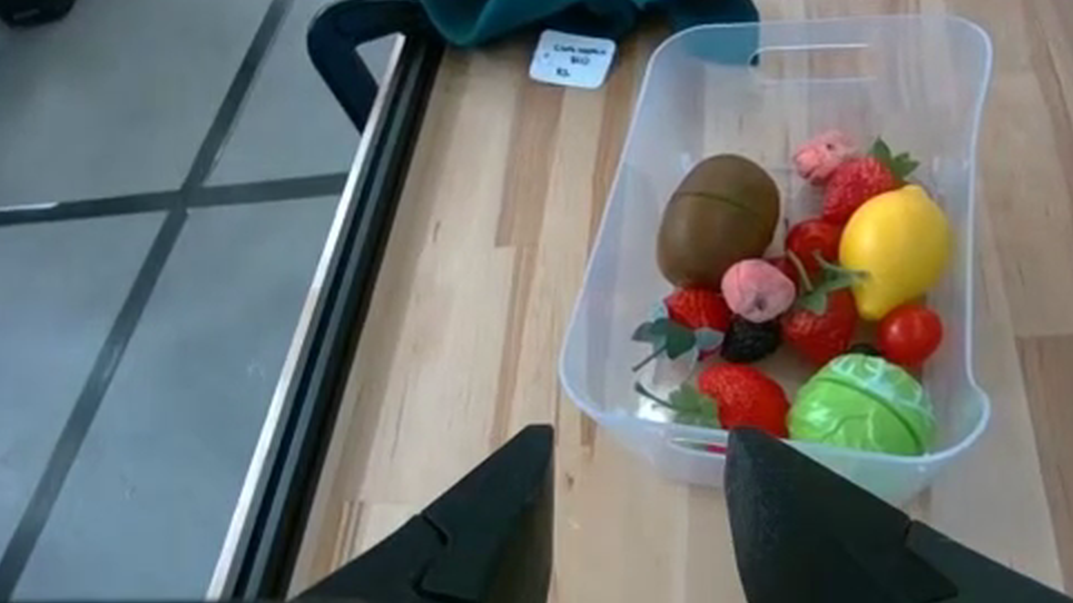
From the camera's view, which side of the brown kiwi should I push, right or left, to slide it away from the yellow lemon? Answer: right
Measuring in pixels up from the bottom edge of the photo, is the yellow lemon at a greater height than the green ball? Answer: yes
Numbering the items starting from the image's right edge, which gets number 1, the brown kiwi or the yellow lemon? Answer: the yellow lemon
